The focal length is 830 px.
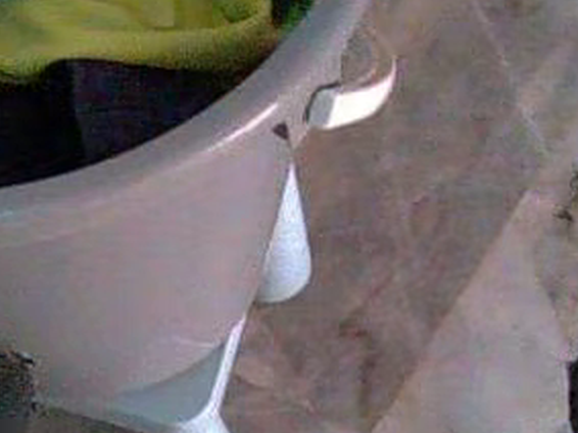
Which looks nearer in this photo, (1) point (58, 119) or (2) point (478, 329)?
(1) point (58, 119)

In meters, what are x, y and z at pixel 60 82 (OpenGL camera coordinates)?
(-0.086, 0.050, -0.314)

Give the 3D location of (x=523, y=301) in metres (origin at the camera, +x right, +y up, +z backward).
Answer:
(0.257, -0.094, -0.902)

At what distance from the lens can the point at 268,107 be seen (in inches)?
11.45

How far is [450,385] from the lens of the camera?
0.851 meters

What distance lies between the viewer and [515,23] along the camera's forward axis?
1.093 metres

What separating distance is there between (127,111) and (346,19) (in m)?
0.088

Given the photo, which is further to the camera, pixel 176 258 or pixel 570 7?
pixel 570 7

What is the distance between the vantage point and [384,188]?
967mm

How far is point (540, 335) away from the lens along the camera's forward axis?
882mm

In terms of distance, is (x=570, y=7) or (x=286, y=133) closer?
(x=286, y=133)

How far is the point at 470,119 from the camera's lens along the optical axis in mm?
1018

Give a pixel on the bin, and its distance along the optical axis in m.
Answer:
(105,219), 0.277 m

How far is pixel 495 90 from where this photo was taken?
3.412 ft

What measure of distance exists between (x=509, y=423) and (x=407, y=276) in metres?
0.191

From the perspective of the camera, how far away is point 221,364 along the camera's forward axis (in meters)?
0.583

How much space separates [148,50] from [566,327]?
0.695 metres

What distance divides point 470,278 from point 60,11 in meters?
0.677
